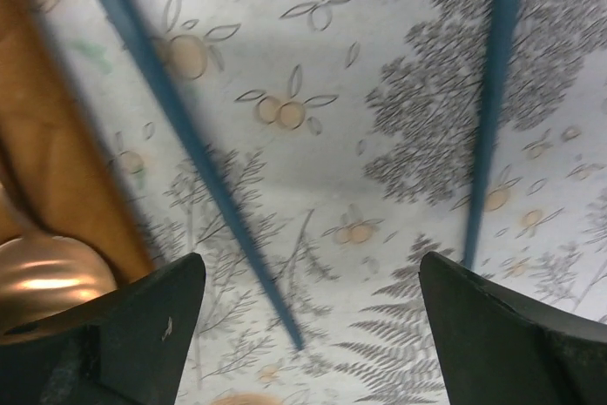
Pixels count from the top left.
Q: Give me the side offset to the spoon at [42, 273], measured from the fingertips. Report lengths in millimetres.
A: left: 96 mm
